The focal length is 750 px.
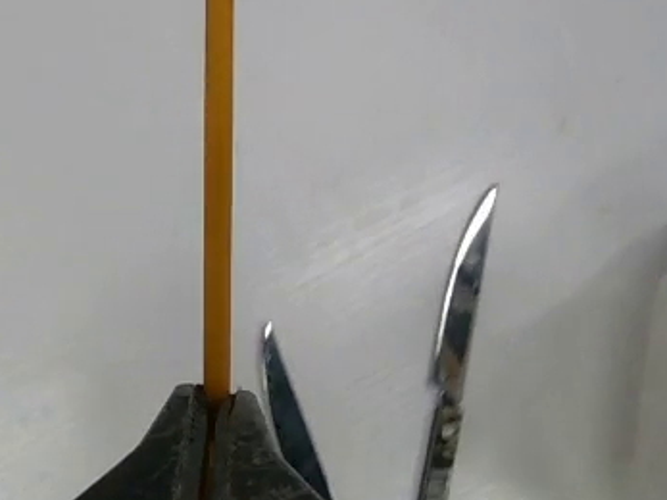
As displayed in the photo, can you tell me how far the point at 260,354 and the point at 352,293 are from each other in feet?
0.178

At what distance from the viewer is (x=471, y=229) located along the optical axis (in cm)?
38.8

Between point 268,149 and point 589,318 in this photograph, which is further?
point 589,318

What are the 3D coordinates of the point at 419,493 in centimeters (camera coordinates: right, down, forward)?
(4.2, 11.8, 36.4)

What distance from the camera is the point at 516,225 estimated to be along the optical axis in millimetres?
396

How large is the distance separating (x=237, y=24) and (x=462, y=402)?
21.5 cm

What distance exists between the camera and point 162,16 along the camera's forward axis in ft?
1.179

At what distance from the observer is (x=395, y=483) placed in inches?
14.31

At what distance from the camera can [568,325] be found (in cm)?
39.7

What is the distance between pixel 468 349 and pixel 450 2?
176 mm

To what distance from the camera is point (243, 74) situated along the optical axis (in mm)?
367

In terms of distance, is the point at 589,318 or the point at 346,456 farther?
the point at 589,318

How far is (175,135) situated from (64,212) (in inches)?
2.50

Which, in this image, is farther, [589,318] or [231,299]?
[589,318]

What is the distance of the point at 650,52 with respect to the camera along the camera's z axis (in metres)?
0.428

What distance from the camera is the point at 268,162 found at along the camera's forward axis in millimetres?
365

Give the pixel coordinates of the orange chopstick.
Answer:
[220,125]

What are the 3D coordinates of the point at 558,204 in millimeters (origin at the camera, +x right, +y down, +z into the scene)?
(114, -22, 404)
